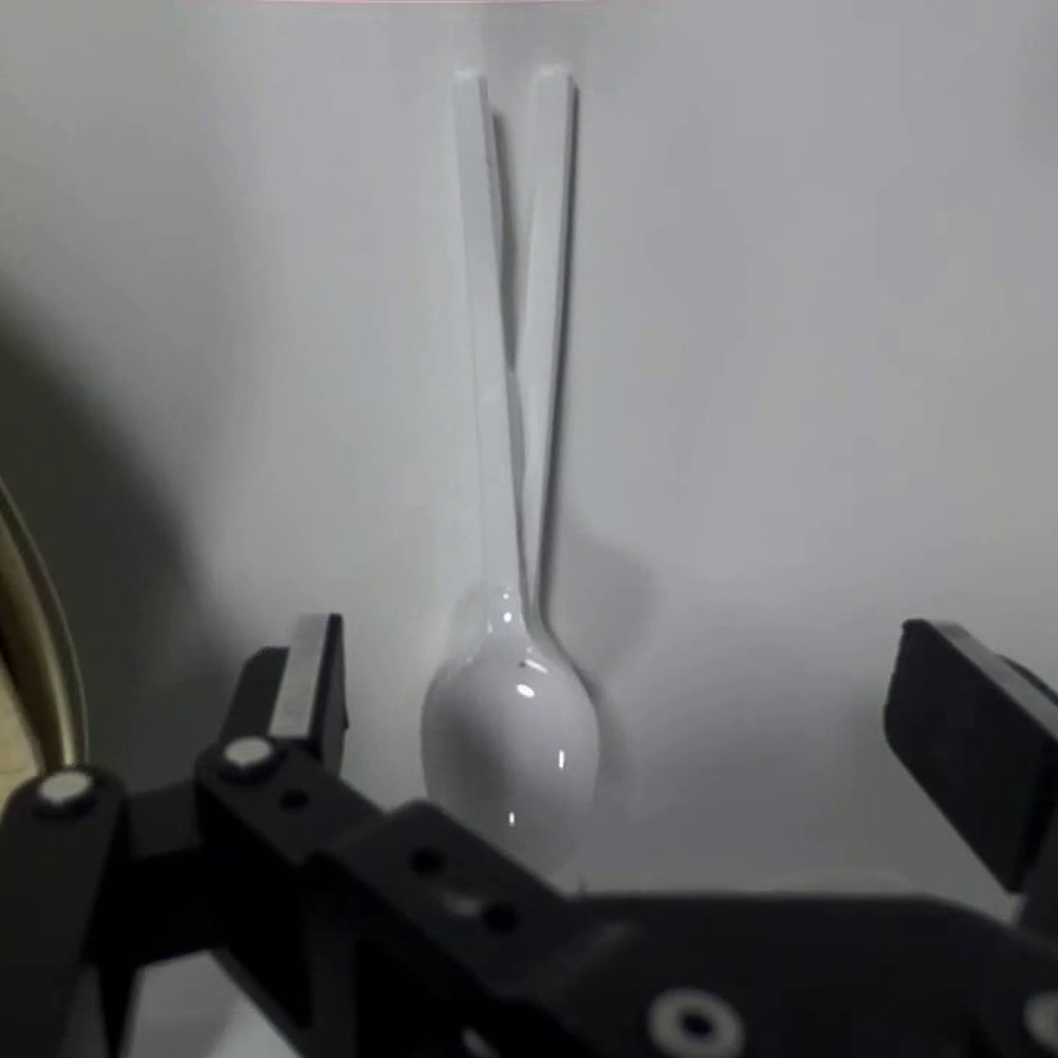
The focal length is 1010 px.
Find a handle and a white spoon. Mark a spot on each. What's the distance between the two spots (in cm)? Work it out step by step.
Handle: at (542, 321), depth ≈ 19.4 cm
White spoon: at (510, 725), depth ≈ 23.3 cm
Gap in the image plane ≈ 8.6 cm
Depth gap = 23.3 - 19.4 = 3.9 cm
Total distance = √(gap in the image plane² + depth gap²) = √(8.6² + 3.9²) = 9.4 cm
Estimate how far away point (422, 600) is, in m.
0.221
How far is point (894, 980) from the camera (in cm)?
7.8
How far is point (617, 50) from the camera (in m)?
0.175
